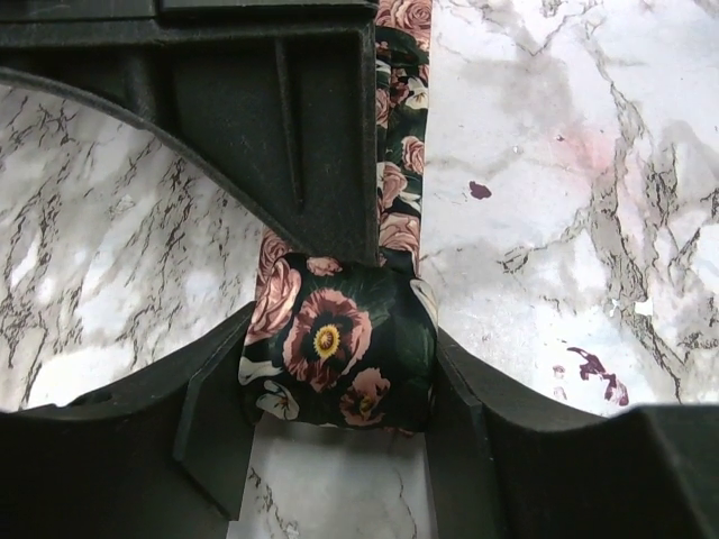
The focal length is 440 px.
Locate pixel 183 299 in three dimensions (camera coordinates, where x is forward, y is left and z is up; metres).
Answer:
(0.155, 0.063, -0.009)

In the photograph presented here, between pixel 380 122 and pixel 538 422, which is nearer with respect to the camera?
pixel 538 422

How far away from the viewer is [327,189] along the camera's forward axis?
133mm

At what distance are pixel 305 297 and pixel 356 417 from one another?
33mm

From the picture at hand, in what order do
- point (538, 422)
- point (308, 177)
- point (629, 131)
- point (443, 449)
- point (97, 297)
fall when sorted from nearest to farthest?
1. point (538, 422)
2. point (443, 449)
3. point (308, 177)
4. point (97, 297)
5. point (629, 131)

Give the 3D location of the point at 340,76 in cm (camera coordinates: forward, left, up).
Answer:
(12.0, 0.6, 5.4)

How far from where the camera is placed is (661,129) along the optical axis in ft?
0.660

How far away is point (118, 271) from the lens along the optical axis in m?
0.158

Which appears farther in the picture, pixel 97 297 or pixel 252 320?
pixel 97 297

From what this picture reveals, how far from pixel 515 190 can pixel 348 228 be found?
8.4 centimetres

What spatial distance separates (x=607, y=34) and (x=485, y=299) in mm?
169

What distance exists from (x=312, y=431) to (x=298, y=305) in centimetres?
5.2

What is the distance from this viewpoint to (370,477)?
136mm

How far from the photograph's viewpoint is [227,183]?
12.8 centimetres

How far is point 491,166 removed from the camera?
0.186 metres

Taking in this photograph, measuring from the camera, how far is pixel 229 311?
15.4 cm

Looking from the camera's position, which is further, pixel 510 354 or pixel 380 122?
pixel 380 122

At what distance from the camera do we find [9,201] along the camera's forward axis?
0.167 meters

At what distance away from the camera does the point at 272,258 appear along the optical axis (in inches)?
6.42

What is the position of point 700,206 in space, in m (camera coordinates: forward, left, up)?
(0.185, -0.144, 0.029)

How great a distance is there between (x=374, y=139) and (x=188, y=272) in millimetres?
84

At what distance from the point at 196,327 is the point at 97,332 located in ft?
0.109

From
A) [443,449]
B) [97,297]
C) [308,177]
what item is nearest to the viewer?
[443,449]
